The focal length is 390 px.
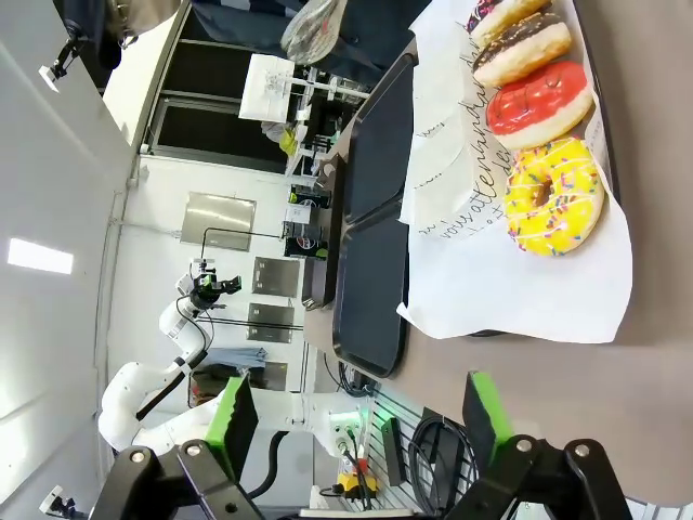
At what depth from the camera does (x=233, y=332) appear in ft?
8.021

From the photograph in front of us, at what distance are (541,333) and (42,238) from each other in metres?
2.357

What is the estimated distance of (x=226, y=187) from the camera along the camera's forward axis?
2.679m

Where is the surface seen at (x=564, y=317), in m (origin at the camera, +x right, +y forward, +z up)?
(0.147, 0.230, -0.030)

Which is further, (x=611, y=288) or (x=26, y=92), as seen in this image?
(x=26, y=92)

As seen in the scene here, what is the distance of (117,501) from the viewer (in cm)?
6.8

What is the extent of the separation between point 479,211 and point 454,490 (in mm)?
445

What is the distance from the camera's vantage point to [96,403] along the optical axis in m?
2.445

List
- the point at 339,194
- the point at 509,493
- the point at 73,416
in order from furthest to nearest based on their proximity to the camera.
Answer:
the point at 73,416
the point at 339,194
the point at 509,493

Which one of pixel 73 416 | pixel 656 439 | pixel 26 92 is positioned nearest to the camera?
pixel 656 439

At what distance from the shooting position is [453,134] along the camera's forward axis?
0.321 meters

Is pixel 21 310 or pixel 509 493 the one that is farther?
pixel 21 310

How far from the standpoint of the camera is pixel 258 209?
268.8 cm

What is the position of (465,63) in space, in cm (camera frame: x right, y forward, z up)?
(11.9, 33.0, 20.0)

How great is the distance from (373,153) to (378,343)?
1.008 feet

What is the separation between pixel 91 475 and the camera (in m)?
2.303

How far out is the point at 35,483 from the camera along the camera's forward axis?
1600mm

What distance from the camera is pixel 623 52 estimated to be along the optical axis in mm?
196

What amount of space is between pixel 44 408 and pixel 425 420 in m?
2.327

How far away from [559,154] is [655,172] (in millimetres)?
67

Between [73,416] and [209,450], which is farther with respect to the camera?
[73,416]

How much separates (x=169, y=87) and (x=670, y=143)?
3.227 metres

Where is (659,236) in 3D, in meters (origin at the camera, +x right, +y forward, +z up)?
(0.194, 0.183, 0.022)
